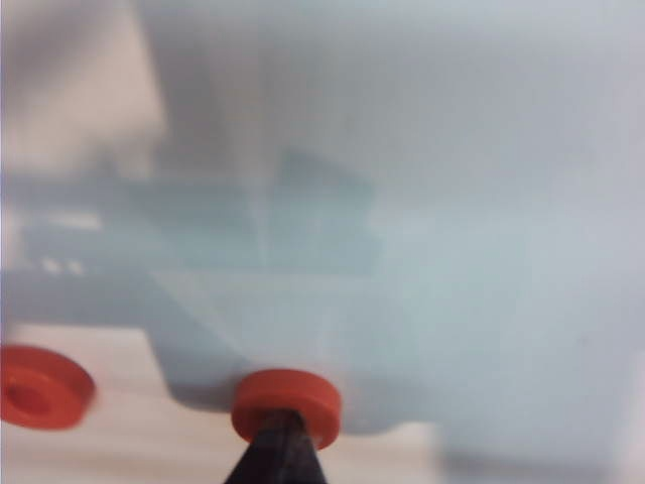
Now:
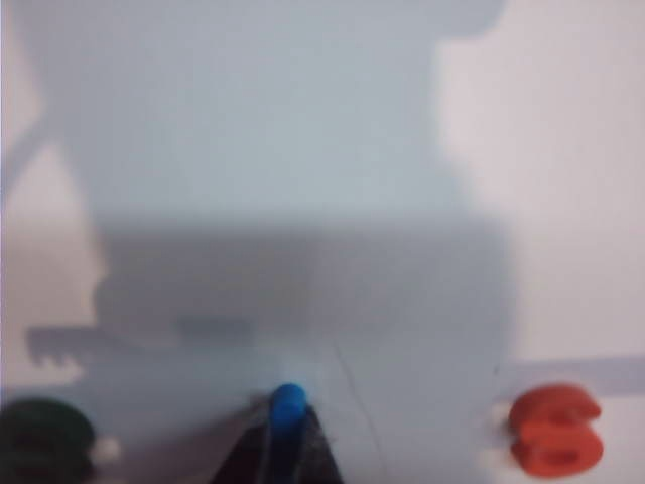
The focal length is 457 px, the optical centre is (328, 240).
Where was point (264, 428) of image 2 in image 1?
on the gripper
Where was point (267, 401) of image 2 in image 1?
moved
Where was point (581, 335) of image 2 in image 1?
out of view
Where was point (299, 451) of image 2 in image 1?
on the gripper
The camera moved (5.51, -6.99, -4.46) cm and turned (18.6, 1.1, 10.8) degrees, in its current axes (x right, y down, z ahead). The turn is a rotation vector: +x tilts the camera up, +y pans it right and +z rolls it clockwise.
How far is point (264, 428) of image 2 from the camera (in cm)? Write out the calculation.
In image 1: it moves with the camera, so can't triangulate
Estimated depth ≈ 8.7 cm
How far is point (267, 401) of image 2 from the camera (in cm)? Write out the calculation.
In image 1: it moved, so can't triangulate
Estimated depth ≈ 9.8 cm
